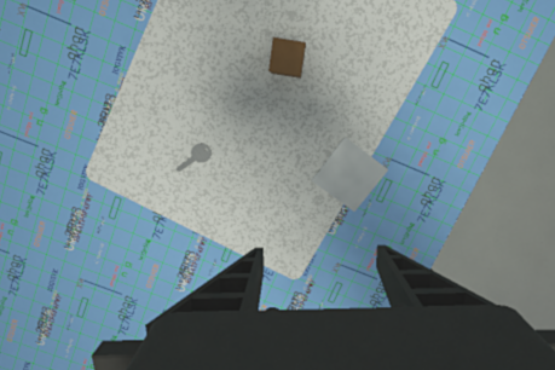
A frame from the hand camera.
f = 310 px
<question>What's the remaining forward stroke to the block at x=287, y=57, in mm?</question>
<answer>About 245 millimeters.</answer>
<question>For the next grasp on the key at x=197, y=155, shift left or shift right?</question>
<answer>Left, I think.</answer>
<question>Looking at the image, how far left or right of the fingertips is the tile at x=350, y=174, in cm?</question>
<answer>About 6 centimeters to the right.</answer>
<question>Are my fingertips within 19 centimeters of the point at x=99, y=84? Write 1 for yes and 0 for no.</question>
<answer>0</answer>
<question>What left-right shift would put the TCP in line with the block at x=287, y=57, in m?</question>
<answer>0.02 meters to the left, more or less.</answer>
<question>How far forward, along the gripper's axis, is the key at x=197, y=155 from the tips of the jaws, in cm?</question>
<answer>About 27 centimeters along the axis.</answer>
